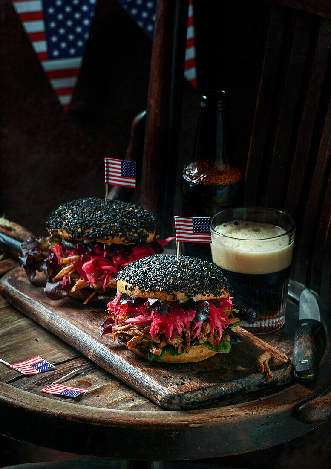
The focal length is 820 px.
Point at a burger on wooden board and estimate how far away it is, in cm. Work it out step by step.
Position in the image: (174, 310)
Edges: (108, 303), (254, 319)
Size in pixels = √((254 - 108)² + (319 - 303)²) = 147 px
Physical size ≈ 12.5 cm
Depth = focal length · physical size / size in pixels = 820 · 12.5 / 147 = 69.7 cm
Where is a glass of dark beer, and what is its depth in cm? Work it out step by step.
Position in the image: (255, 260)
Edges: (244, 207), (270, 331)
Size in pixels = √((270 - 244)² + (331 - 207)²) = 127 px
Physical size ≈ 11.9 cm
Depth = focal length · physical size / size in pixels = 820 · 11.9 / 127 = 76.8 cm
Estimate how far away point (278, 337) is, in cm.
77.1
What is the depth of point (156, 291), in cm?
68.9
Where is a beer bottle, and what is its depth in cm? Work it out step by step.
Position in the image: (211, 167)
Edges: (203, 258), (218, 89)
Size in pixels = √((218 - 203)² + (258 - 89)²) = 170 px
Physical size ≈ 16.8 cm
Depth = focal length · physical size / size in pixels = 820 · 16.8 / 170 = 81.0 cm
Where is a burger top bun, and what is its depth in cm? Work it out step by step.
Position in the image: (103, 222)
Edges: (47, 218), (160, 226)
Size in pixels = √((160 - 47)² + (226 - 218)²) = 113 px
Physical size ≈ 11.1 cm
Depth = focal length · physical size / size in pixels = 820 · 11.1 / 113 = 80.5 cm
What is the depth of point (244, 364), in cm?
70.0
